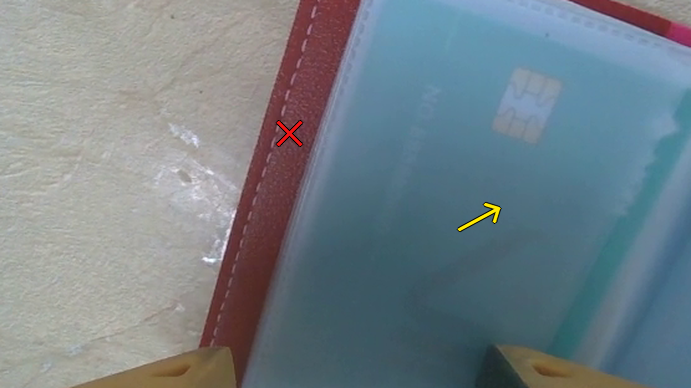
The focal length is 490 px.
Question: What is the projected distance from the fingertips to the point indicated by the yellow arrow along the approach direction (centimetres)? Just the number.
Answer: 0.6

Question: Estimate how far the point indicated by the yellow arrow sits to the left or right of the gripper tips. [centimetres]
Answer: right by 2.3

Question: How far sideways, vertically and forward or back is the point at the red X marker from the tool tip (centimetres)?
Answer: left by 1.4, up by 4.1, forward by 1.9

